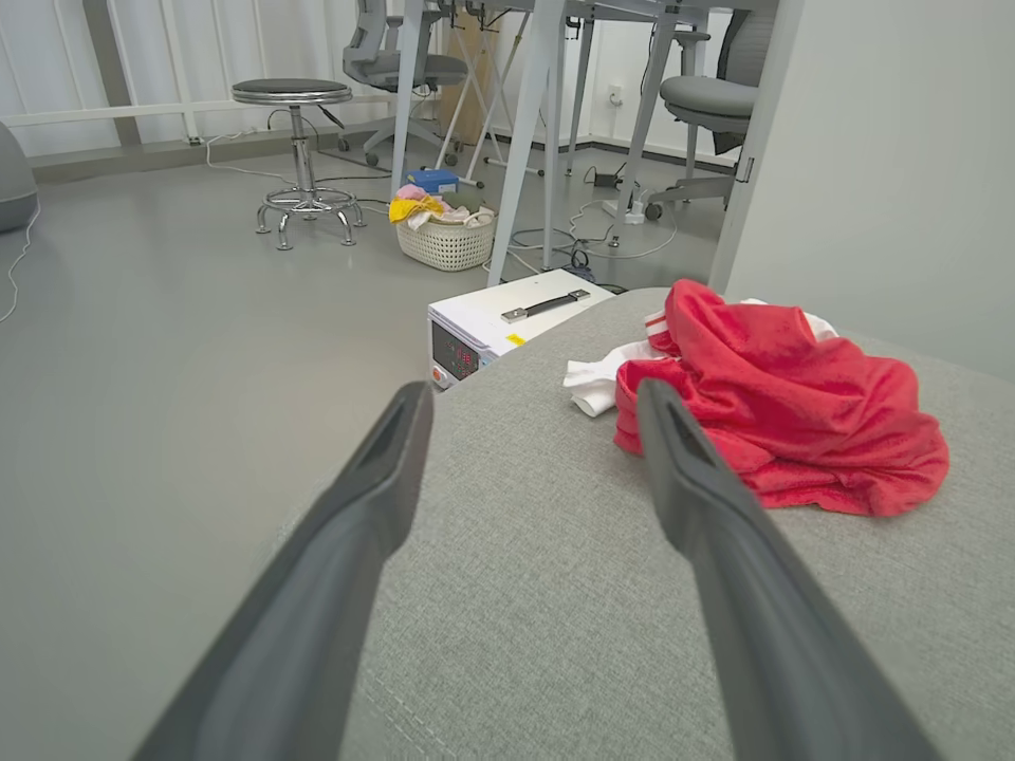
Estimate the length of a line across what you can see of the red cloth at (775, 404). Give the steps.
Actual size ≈ 17.2 cm
Edge pixels: (663, 359), (945, 473)
Apparent size = √((945 − 663)² + (473 − 359)²) = 304 px
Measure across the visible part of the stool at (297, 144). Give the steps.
Actual size ≈ 40.0 cm
Edge pixels: (290, 78), (305, 217)
Apparent size = √((305 − 290)² + (217 − 78)²) = 140 px
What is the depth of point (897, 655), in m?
0.218
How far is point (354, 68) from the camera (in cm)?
241.7
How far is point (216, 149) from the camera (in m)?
2.526
